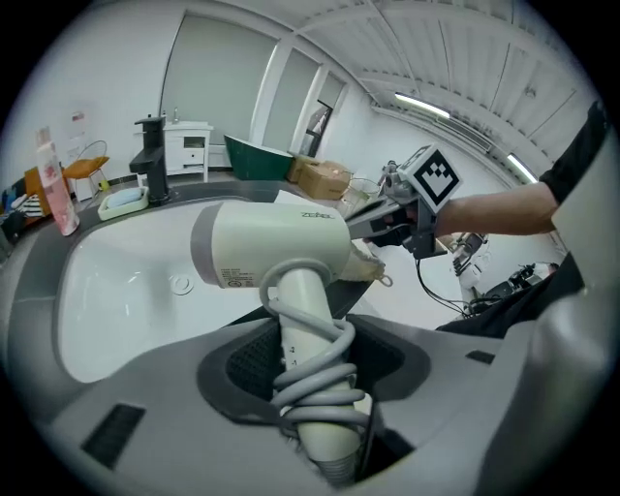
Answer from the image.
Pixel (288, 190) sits 0.5 m from the camera.
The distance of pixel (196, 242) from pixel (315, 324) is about 0.1 m.
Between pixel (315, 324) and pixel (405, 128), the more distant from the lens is pixel (405, 128).
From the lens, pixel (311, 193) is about 2.5 m away.
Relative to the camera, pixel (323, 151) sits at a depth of 3.3 m.
